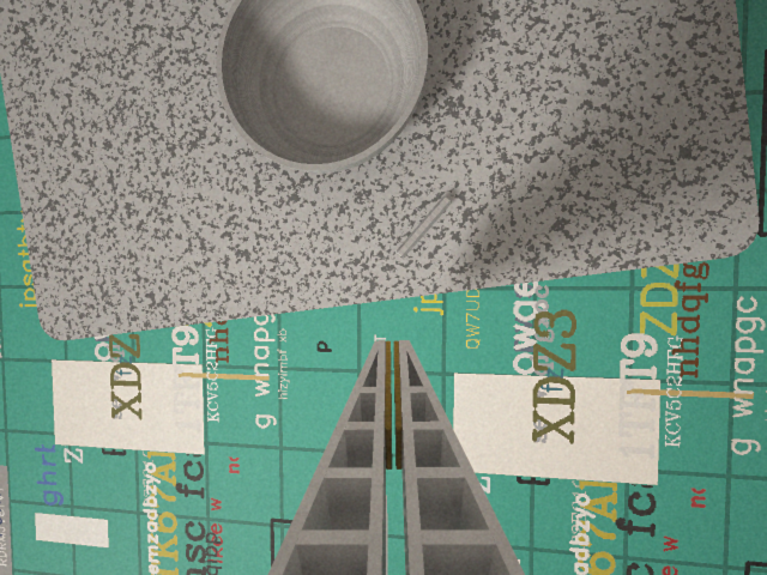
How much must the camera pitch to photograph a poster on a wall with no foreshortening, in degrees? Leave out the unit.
82
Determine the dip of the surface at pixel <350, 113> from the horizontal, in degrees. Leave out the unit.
0
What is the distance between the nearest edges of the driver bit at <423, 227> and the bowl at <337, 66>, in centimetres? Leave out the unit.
3.3
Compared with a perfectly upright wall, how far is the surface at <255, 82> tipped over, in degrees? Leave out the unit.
49
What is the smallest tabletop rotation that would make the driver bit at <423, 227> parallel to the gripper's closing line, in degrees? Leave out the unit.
48
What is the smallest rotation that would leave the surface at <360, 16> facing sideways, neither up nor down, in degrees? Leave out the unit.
56
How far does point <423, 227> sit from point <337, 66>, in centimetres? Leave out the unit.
8.3
